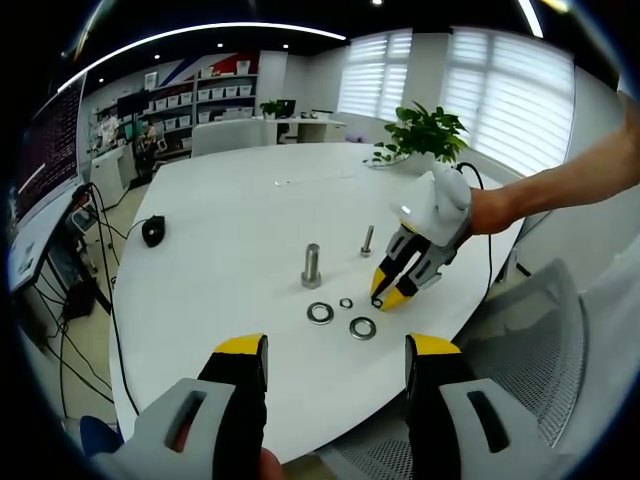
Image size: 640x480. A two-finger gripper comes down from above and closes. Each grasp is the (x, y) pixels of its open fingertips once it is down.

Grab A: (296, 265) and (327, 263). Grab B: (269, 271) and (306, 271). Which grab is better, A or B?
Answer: A

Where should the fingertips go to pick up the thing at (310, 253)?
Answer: [[297, 275], [325, 255]]

